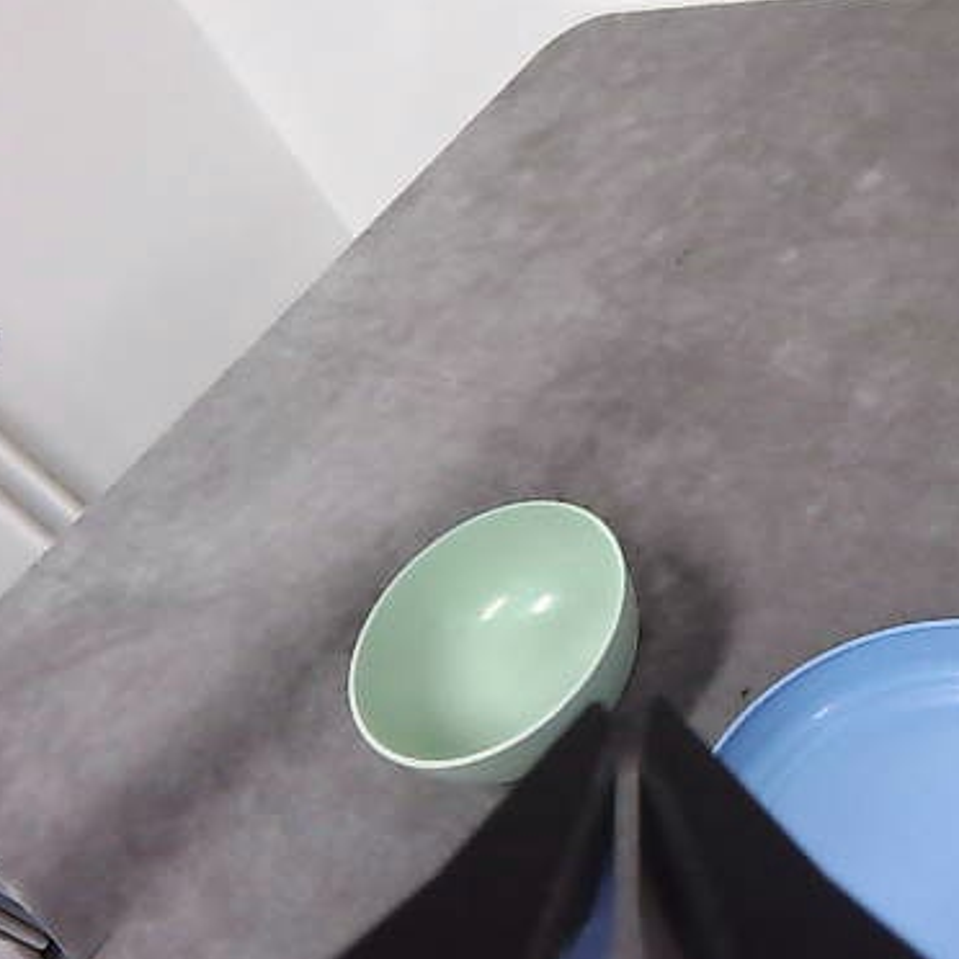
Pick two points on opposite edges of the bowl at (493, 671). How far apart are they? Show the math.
Actual size ≈ 13.6 cm
Edge pixels: (369, 744), (620, 545)
Size in pixels = √((620 − 369)² + (744 − 545)²) = 320 px
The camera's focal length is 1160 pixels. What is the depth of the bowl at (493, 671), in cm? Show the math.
Depth = focal length × actual size / size in pixels = 1160 × 13.6 / 320 = 49.3 cm
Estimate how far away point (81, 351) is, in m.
1.447
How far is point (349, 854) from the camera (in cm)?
52.0
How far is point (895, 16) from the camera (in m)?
0.805
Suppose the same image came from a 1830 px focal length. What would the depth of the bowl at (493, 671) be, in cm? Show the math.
Depth = focal length × actual size / size in pixels = 1830 × 13.6 / 320 = 77.8 cm
